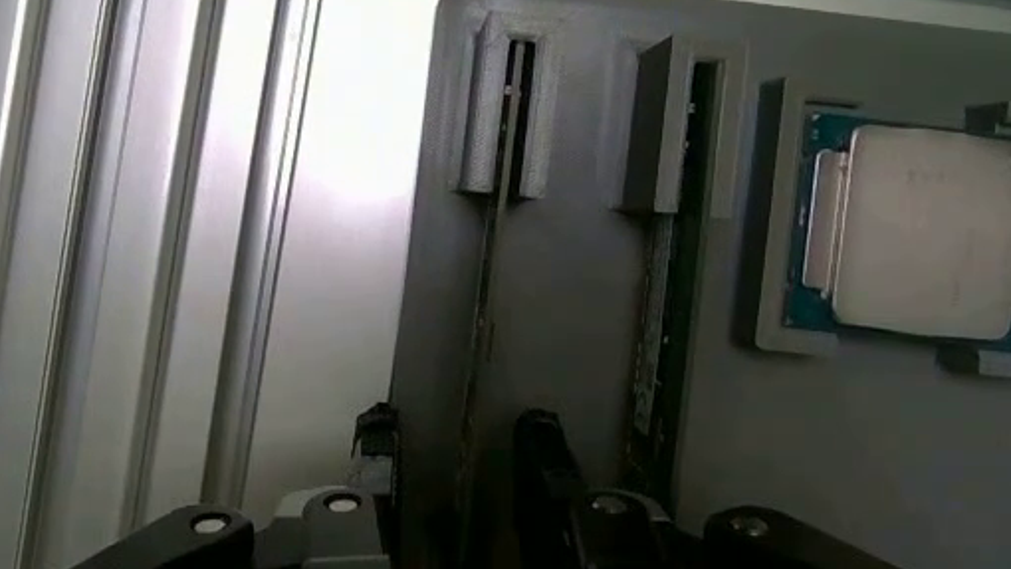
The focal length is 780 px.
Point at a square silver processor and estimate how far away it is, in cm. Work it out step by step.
Position in the image: (918, 211)
Opposite edges: (911, 333), (926, 129)
Span in the image = √((926 - 911)² + (333 - 129)²) = 205 px
Real span ≈ 4.2 cm
Distance from the camera = focal length × real span / span in the image = 780 × 4.2 / 205 = 16.0 cm
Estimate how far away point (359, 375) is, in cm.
17.9
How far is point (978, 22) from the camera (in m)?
0.179
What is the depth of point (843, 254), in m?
0.160
